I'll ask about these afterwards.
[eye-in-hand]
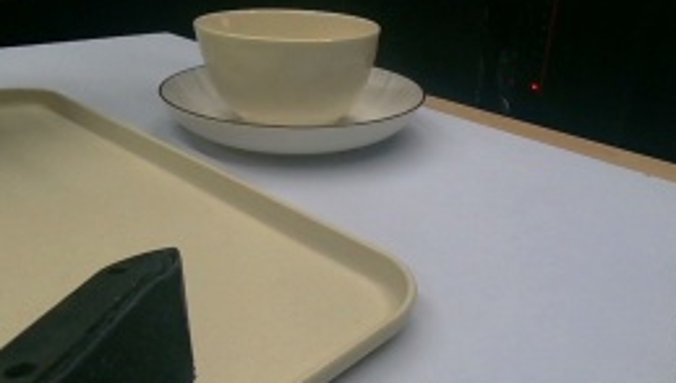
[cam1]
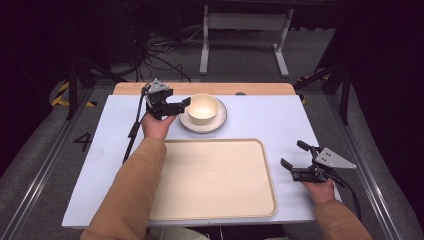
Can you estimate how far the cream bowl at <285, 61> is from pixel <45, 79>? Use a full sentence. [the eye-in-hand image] The straight-line distance between pixel <45, 79> and the cream bowl at <285, 61> is 27.0 cm.
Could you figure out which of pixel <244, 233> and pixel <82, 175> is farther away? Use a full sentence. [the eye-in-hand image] Between pixel <244, 233> and pixel <82, 175>, the one lying at greater depth is pixel <82, 175>.
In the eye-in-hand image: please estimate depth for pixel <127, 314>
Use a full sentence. The distance between the camera and pixel <127, 314> comes out to 7.4 cm.
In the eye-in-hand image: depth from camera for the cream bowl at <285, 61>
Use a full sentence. Relative to the camera, the cream bowl at <285, 61> sits at a depth of 34.3 cm.
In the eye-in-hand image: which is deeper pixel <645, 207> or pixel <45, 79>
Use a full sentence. When pixel <645, 207> and pixel <45, 79> are compared by camera distance, the farther is pixel <45, 79>.
